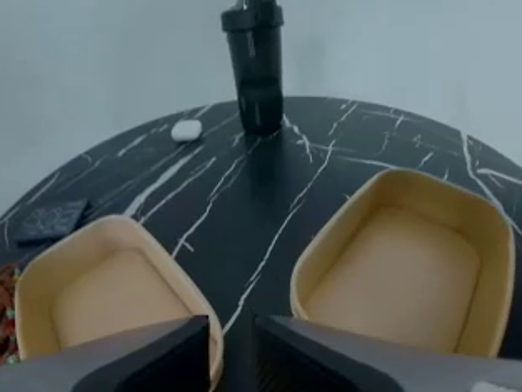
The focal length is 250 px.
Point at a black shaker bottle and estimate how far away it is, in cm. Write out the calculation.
Pixel: (255, 59)
Opposite edges: (230, 60), (281, 60)
Apparent span = 281 - 230 = 51 px
True span ≈ 7.2 cm
Distance from the camera = focal length × true span / apparent span = 250 × 7.2 / 51 = 35.3 cm
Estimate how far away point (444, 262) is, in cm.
16.2
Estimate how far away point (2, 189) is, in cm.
34.1
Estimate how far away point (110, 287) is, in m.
0.202
